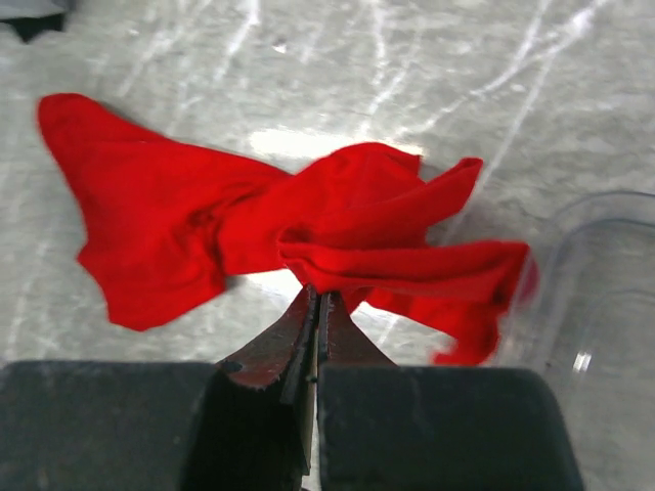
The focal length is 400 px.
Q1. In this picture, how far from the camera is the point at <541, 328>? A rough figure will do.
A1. Roughly 30 centimeters.

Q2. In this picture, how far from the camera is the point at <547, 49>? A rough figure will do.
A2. Roughly 28 centimeters.

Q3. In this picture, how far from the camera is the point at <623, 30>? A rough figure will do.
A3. Roughly 27 centimeters.

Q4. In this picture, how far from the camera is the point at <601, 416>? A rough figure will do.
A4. Roughly 29 centimeters.

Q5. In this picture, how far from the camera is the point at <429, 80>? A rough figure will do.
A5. Roughly 32 centimeters.

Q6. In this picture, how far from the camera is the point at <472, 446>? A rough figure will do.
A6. Roughly 3 centimeters.

